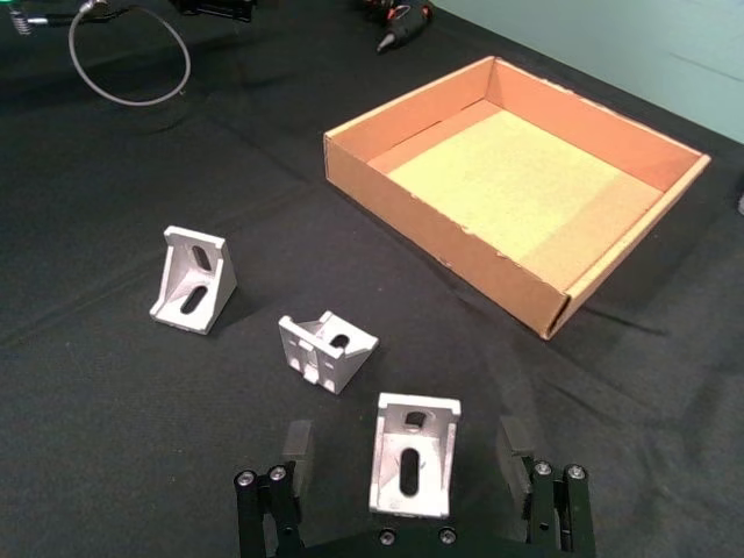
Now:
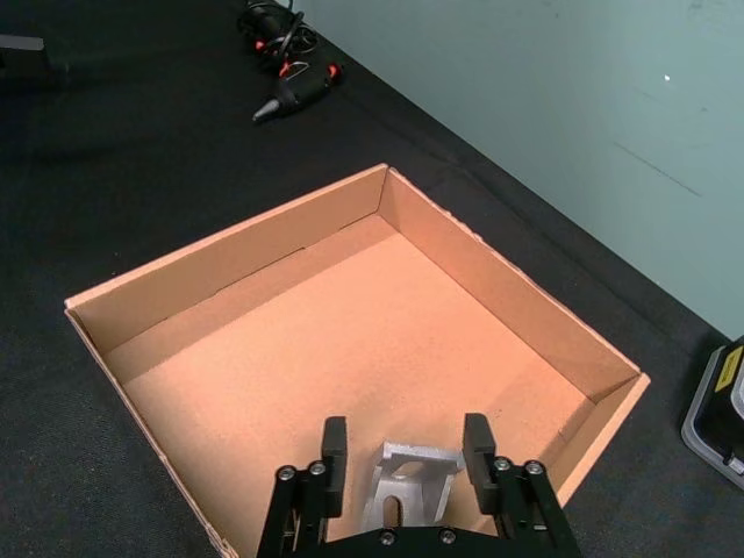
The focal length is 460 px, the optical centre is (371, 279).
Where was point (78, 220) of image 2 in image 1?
[287, 116]
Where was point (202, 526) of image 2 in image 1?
[430, 252]
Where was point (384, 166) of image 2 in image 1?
[491, 58]
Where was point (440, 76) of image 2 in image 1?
[492, 25]
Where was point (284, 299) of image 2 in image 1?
[437, 148]
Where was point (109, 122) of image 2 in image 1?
[280, 61]
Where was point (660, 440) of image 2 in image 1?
[722, 213]
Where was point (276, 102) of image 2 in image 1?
[392, 35]
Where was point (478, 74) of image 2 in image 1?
[528, 16]
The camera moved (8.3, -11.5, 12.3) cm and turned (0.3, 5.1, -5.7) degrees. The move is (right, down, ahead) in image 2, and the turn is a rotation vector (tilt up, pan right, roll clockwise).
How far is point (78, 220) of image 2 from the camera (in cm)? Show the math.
Same point in image 1: (287, 116)
Lens distortion: small
With the camera's turn undone = (287, 116) rotated by (-0.3, -5.1, 5.7) degrees = (261, 106)
Shift in x = 261 - 78 = 183 px
Pixels from centre = 261 - 371 = -110 px
Depth = (focal length × move right - pixels from centre × move ahead) / shift = (460 × 8.3 - (-110) × 12.3) / 183 = (3818 - (-1353)) / 183 = 5171 / 183 = 28.3 cm
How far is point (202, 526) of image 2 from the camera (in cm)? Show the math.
Same point in image 1: (430, 252)
Lens distortion: small
With the camera's turn undone = (430, 252) rotated by (-0.3, -5.1, 5.7) degrees = (391, 259)
Shift in y = 259 - 526 = -267 px
Pixels from centre = 259 - 279 = -20 px
Depth = (focal length × move down - pixels from centre × move ahead) / shift = (460 × (-11.5) - (-20) × 12.3) / (-267) = (-5290 - (-246)) / (-267) = -5044 / (-267) = 18.9 cm
